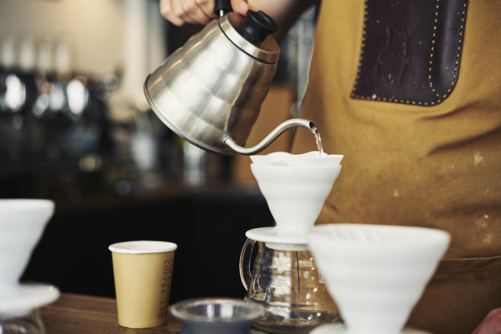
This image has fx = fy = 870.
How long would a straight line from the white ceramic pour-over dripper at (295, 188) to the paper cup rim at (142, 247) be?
~23 centimeters.
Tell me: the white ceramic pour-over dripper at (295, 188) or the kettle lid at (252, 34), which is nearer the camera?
The white ceramic pour-over dripper.
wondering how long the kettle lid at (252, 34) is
~8 centimeters.
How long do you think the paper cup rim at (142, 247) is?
~8 centimeters.
